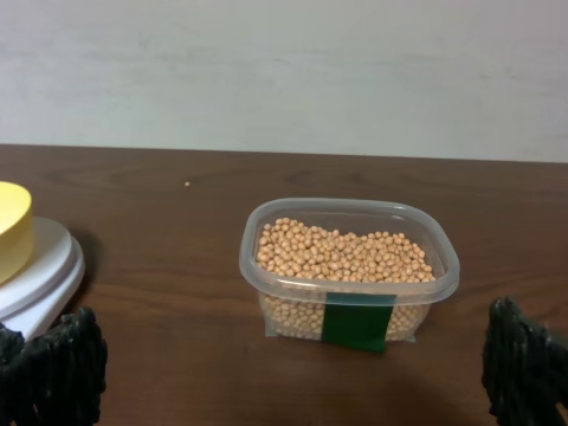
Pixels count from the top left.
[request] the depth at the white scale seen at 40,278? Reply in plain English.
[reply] The camera is 0.303 m from the white scale seen at 40,278.
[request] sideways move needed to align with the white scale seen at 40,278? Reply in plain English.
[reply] From here, 0.196 m left.
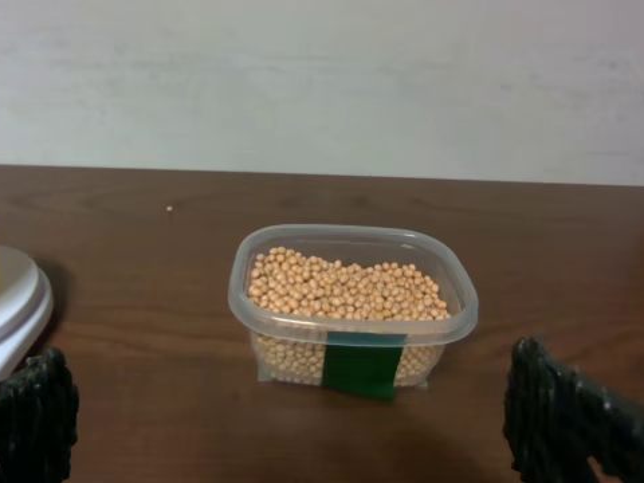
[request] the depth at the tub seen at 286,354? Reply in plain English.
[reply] The camera is 0.275 m from the tub seen at 286,354.
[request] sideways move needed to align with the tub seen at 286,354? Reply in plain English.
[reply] From here, 0.002 m right.
